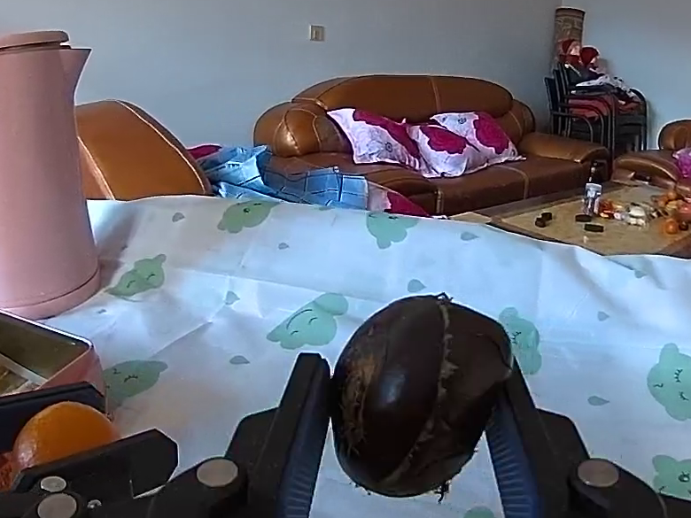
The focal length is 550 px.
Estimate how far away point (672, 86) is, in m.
3.861
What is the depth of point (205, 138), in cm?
263.3
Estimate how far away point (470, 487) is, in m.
0.244
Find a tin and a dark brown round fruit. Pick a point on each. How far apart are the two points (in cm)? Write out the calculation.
Tin: at (42, 345), depth ≈ 27.9 cm
Dark brown round fruit: at (418, 407), depth ≈ 9.5 cm
Difference in the image plane ≈ 23.0 cm
Depth difference = 27.9 - 9.5 = 18.4 cm
Distance = √(difference in the image plane² + depth difference²) = √(23.0² + 18.4²) = 29.5 cm
